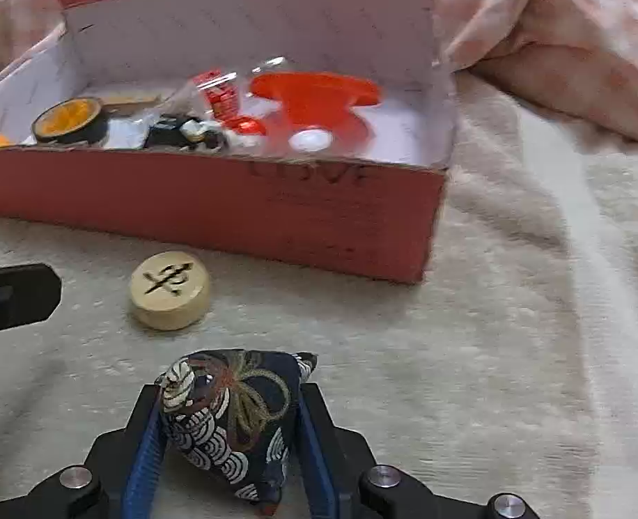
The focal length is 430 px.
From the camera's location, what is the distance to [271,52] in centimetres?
27.0

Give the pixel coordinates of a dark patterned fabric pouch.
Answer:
(232,432)

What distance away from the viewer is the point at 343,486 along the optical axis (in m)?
0.075

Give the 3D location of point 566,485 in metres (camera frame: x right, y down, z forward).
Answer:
(0.086, 0.070, 0.109)

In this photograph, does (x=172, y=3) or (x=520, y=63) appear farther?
(x=520, y=63)

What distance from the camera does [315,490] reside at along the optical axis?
0.275 feet

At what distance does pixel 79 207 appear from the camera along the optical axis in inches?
6.82

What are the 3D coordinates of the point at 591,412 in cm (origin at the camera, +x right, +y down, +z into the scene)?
(10.1, 5.1, 12.5)

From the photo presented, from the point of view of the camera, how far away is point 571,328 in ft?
0.489

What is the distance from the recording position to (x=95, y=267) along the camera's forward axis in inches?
6.66

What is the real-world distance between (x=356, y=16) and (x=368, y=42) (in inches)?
0.77

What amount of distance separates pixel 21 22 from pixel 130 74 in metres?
0.129

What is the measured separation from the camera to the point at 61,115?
8.64 inches

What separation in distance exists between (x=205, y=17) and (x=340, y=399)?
0.846ft

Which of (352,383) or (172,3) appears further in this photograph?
(172,3)

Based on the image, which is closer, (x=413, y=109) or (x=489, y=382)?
(x=489, y=382)

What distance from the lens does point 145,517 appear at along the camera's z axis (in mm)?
73

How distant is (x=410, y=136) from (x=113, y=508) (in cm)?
21.9
